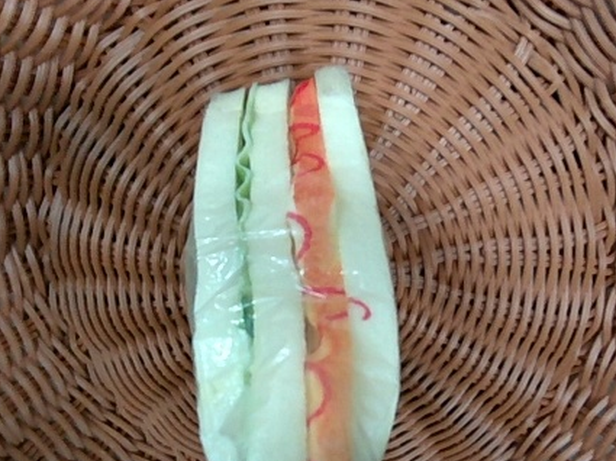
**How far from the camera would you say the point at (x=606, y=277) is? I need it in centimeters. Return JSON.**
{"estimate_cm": 20}

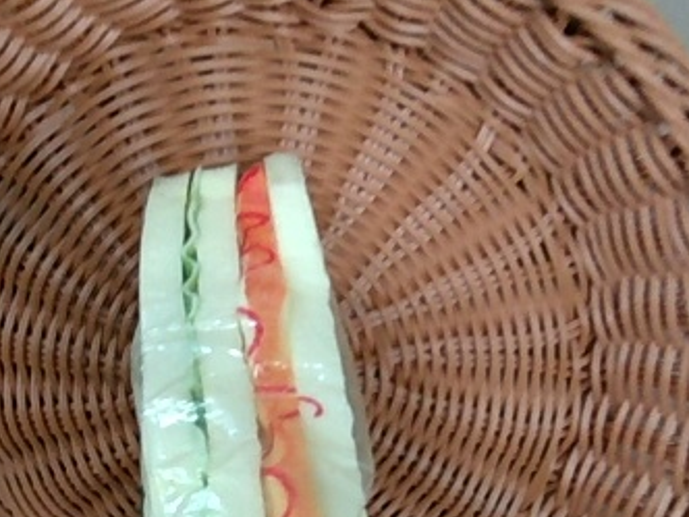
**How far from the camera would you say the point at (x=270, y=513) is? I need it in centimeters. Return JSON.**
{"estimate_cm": 17}

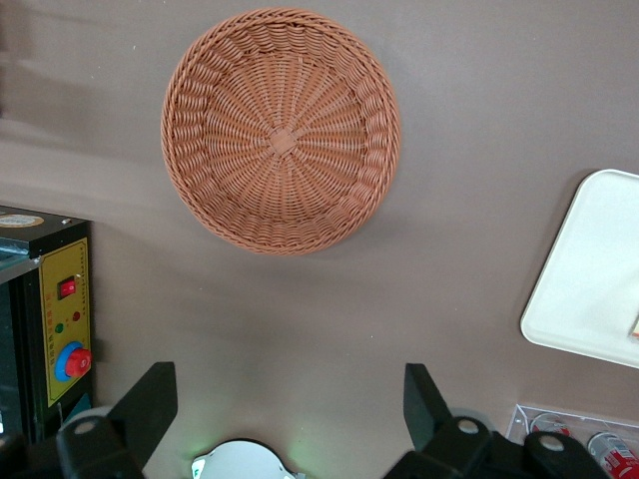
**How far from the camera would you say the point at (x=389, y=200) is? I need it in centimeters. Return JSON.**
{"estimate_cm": 54}

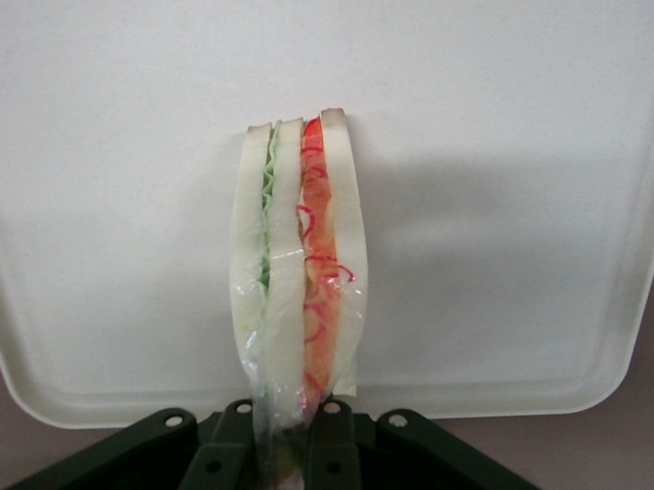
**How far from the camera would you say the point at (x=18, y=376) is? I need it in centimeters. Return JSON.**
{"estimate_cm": 25}

